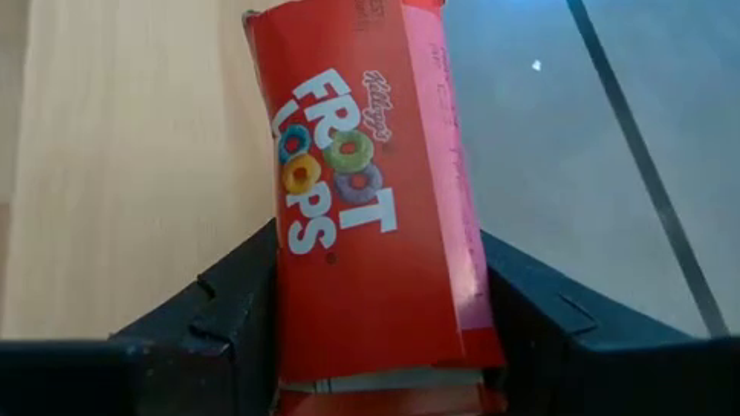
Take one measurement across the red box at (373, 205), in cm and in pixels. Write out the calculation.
Physical span ≈ 3.0 cm
Edges: (276, 213), (471, 198)
Span in the image = √((471 − 276)² + (213 − 198)²) = 196 px
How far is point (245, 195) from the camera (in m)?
0.224
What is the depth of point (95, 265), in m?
0.198
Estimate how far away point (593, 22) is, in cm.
189.0
